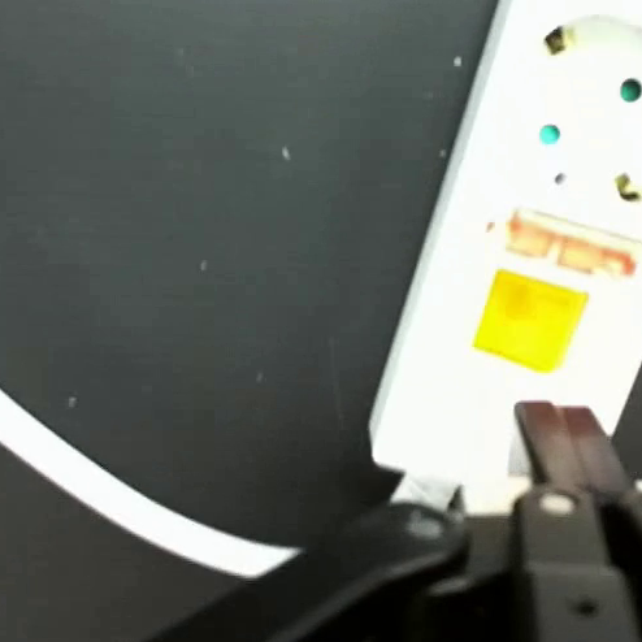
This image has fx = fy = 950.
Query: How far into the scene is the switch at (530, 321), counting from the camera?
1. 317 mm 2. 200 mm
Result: 2. 200 mm
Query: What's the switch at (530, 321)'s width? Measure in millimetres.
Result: 19 mm
